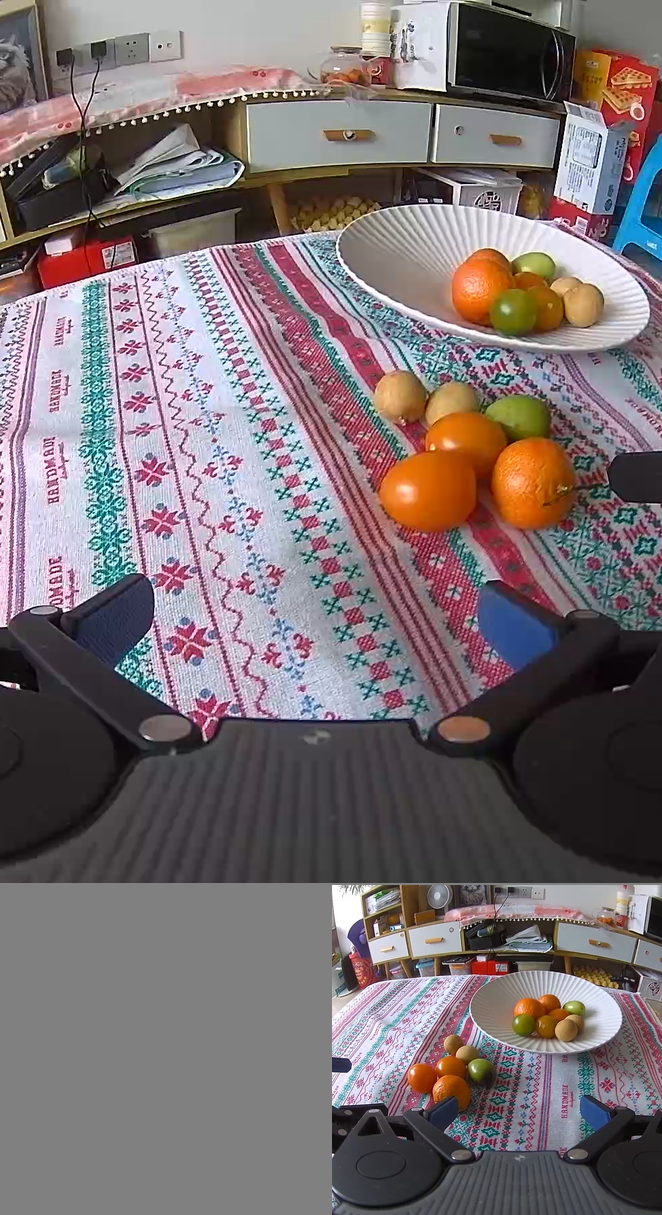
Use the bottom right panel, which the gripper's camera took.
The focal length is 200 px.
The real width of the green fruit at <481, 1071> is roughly 32mm.
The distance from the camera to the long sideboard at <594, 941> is 925mm.
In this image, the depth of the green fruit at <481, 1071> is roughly 201mm.
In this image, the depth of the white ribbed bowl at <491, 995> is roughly 295mm.
